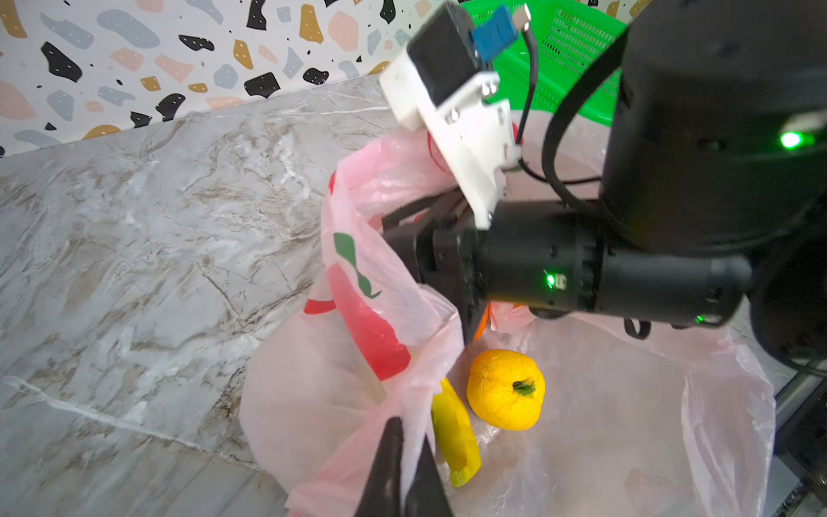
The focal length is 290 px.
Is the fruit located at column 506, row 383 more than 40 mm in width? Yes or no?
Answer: yes
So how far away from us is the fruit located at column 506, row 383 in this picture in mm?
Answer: That's 250 mm.
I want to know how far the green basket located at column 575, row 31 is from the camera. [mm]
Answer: That's 545 mm.
